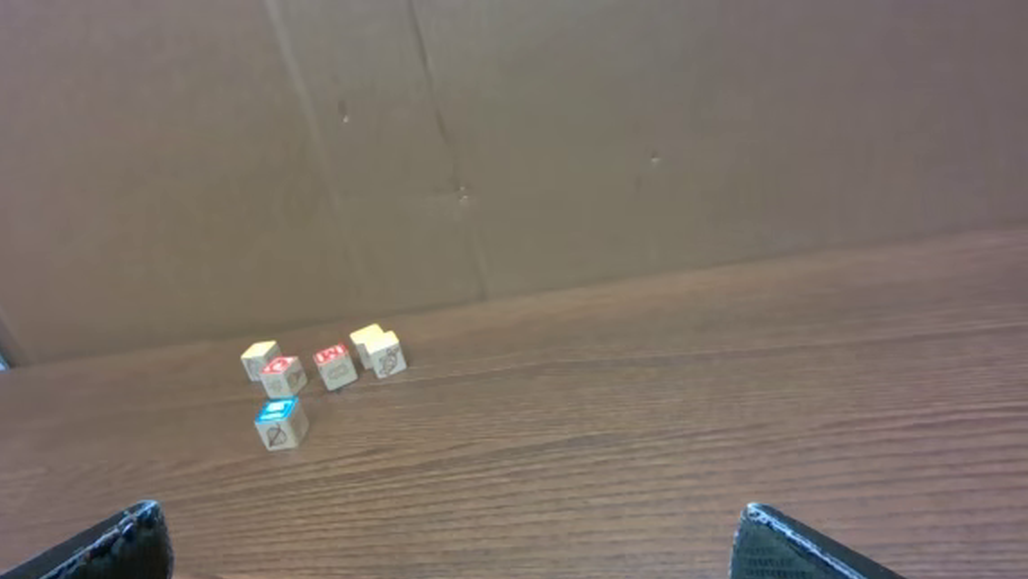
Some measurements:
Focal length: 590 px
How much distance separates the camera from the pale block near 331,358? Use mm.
547 mm

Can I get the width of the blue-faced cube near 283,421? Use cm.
3.7 cm

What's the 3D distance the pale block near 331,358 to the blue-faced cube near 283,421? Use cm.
9.1 cm

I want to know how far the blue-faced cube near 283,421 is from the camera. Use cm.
47.3 cm

